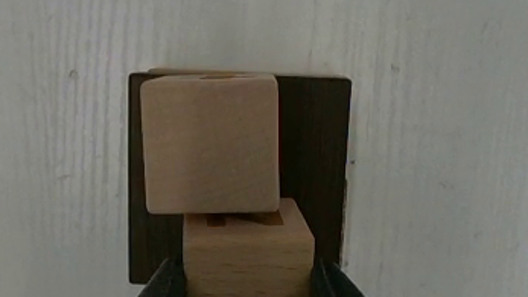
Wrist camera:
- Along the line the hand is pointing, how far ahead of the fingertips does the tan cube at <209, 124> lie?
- Approx. 0.012 m.
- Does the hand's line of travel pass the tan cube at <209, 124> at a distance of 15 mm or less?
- No.
